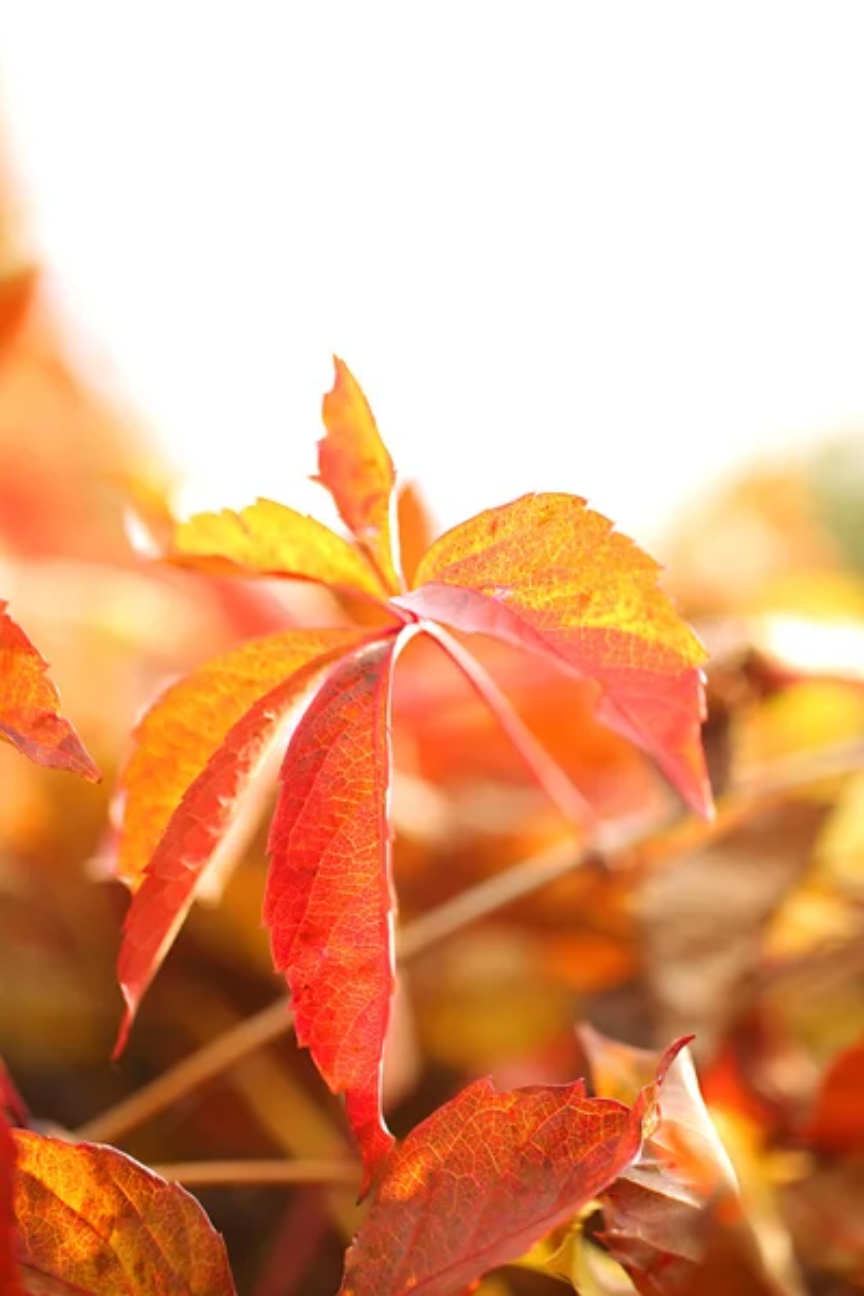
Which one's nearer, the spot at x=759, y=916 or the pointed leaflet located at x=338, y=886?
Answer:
pointed leaflet located at x=338, y=886
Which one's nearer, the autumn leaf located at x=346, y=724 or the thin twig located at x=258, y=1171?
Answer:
autumn leaf
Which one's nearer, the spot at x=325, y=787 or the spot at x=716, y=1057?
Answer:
spot at x=325, y=787
